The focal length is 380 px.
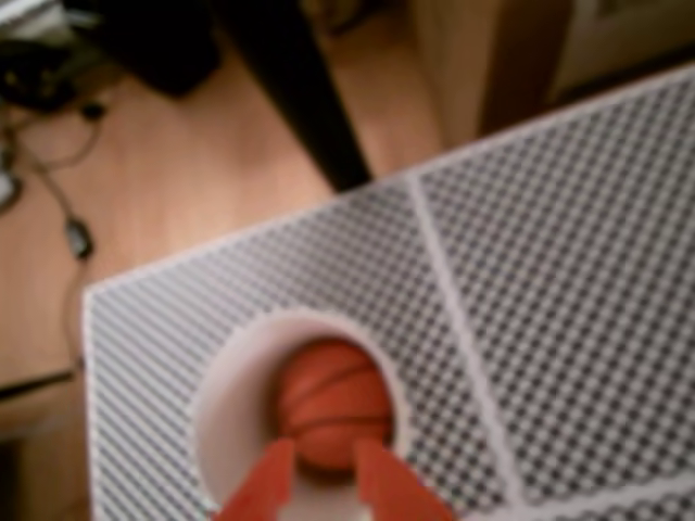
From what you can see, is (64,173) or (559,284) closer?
(559,284)

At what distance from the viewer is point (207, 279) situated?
277 millimetres

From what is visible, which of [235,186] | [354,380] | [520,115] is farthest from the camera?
[235,186]

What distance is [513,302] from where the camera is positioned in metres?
0.217

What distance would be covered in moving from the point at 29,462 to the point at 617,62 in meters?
1.433

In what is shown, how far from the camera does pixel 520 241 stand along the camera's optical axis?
0.223m

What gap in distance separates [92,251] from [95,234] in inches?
1.77

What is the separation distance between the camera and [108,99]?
112.0 cm

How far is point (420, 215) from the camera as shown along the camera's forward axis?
9.61 inches

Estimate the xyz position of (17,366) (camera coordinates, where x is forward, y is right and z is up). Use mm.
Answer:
(1005, -882, -271)

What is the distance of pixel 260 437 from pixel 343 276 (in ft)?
0.355

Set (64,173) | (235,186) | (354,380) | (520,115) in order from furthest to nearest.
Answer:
(64,173) > (235,186) > (520,115) > (354,380)

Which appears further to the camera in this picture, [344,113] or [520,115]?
[520,115]

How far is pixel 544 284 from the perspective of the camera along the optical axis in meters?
0.215

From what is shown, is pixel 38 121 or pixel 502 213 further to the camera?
pixel 38 121

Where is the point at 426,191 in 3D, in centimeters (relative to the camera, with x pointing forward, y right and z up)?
(24.7, 5.3, 4.9)

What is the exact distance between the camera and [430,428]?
0.706ft

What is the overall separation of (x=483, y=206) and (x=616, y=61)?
30.4 cm

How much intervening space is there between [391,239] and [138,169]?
1.000 metres

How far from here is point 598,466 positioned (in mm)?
190

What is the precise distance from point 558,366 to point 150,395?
0.862ft

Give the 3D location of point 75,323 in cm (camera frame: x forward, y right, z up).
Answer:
(97.6, -69.8, -15.1)

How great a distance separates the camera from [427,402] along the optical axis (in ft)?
0.719
